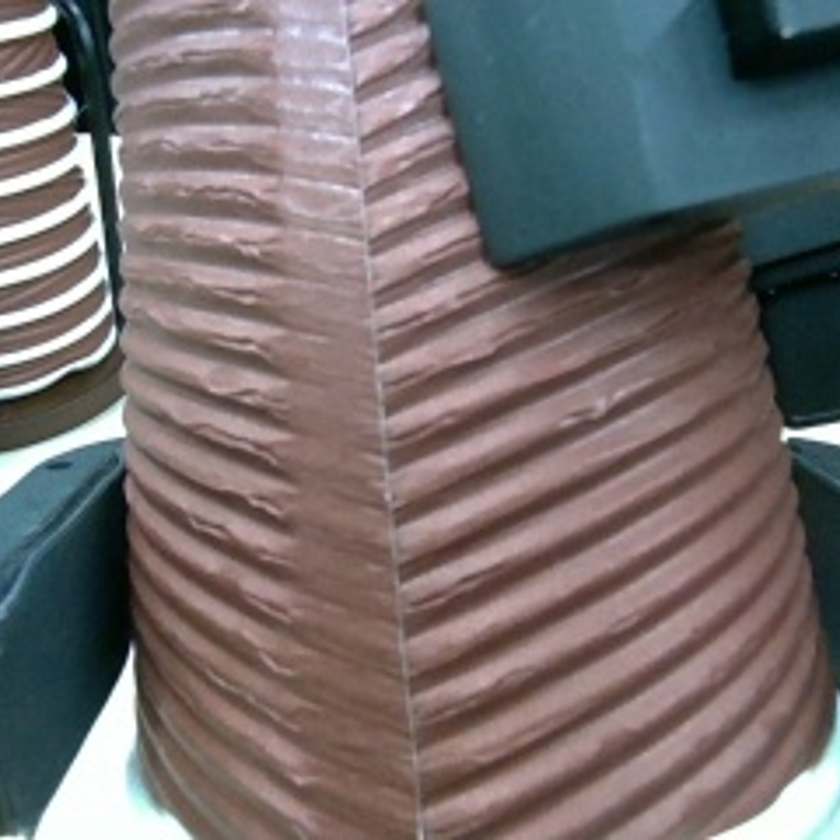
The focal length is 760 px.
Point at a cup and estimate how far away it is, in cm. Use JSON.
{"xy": [442, 456], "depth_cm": 5.6}
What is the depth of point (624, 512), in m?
0.060
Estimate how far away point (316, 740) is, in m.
0.061
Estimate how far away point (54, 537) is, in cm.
7.2
